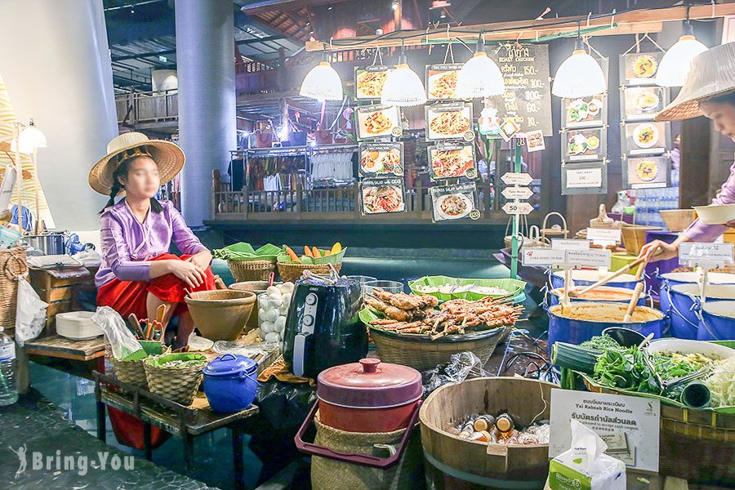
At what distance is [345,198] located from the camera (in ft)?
38.8

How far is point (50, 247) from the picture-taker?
4273 mm

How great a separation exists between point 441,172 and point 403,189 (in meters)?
0.54

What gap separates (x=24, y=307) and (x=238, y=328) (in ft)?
5.47

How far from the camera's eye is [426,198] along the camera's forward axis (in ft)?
34.9

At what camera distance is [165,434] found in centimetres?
295

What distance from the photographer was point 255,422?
231 centimetres

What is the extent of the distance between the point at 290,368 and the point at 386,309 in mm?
576

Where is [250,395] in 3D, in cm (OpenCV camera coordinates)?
(-51, 66, 218)

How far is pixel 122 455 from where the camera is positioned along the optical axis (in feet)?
8.38

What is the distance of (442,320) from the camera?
7.97 ft

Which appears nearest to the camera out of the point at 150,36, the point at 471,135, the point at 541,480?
the point at 541,480

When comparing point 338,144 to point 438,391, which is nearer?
point 438,391

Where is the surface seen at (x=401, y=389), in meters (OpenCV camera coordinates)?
(0.12, 0.51, 1.76)

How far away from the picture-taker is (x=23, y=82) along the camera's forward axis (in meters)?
6.10

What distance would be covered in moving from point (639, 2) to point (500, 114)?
3.31 metres

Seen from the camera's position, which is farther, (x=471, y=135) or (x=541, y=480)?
(x=471, y=135)

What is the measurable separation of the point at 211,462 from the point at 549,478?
2438mm

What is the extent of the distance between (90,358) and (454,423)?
2.41 meters

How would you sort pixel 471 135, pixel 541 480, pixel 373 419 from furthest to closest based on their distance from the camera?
pixel 471 135, pixel 373 419, pixel 541 480

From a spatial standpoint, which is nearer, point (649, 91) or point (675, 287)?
point (675, 287)

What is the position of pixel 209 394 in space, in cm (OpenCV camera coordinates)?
(-68, 64, 213)

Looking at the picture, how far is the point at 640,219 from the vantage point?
22.8 feet
